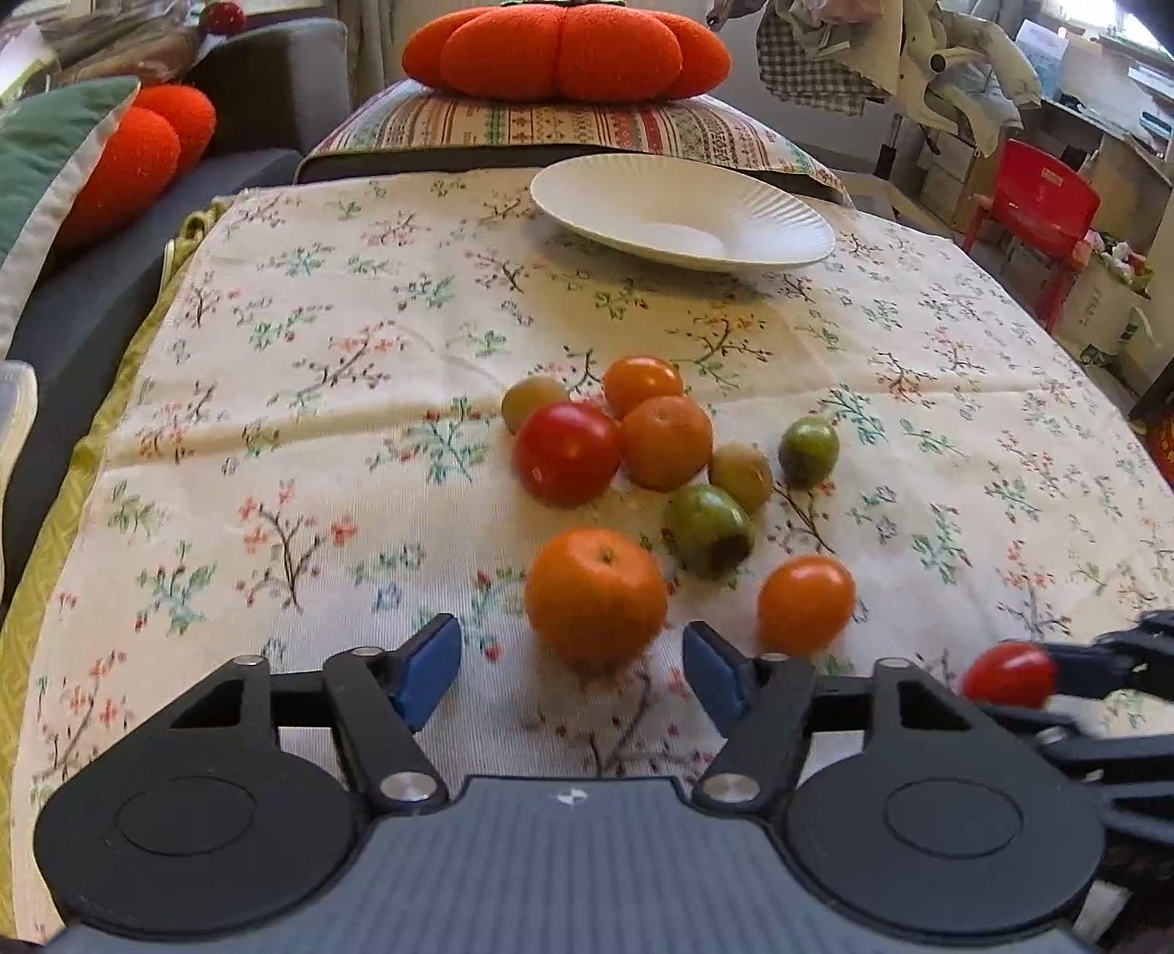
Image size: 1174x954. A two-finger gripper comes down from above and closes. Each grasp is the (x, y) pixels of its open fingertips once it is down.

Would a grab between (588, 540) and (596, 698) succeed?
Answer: Yes

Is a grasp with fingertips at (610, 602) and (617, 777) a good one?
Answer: No

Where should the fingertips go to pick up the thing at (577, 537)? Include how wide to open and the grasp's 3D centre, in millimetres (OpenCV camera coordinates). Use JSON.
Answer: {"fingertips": [[453, 599], [726, 611]], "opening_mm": 88, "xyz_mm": [7, 34, 171]}

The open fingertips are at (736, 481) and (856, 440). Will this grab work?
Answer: No

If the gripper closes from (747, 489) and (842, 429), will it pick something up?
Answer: No

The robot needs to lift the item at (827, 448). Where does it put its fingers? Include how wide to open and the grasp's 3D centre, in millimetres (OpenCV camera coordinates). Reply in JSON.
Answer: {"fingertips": [[758, 434], [850, 487]], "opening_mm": 47, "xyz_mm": [102, -18, 222]}

